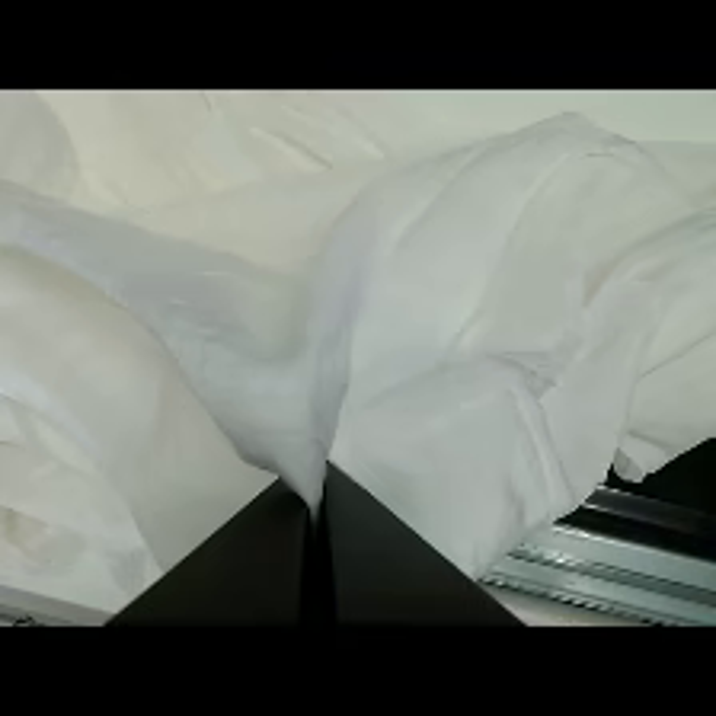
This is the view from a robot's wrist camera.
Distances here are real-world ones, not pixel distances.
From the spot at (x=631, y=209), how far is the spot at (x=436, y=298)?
~0.084 meters
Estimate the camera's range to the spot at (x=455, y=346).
~0.293 meters
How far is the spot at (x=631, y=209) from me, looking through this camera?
~0.290 meters
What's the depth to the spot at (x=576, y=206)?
~0.293 meters
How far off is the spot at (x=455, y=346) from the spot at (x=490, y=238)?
~0.047 meters
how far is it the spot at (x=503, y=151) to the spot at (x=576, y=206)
~0.037 meters
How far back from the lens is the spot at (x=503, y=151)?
~0.299 meters
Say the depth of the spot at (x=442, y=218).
~0.298 meters
